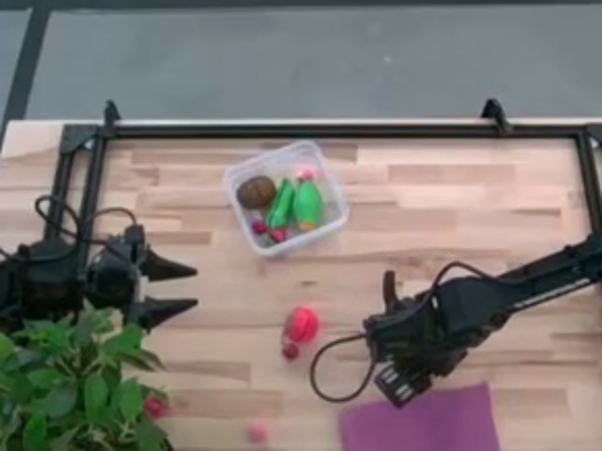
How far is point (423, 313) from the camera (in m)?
0.820
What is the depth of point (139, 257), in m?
0.937
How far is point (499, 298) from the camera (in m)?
0.751
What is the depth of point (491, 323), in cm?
76.3
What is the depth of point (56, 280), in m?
0.797
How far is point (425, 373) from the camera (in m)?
0.930
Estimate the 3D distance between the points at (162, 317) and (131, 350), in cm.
6.7
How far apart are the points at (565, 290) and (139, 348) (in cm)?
53.2
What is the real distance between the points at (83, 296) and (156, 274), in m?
0.109
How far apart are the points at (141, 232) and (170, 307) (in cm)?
12.1
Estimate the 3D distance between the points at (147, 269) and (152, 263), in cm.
2.3
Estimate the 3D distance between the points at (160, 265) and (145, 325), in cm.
8.9
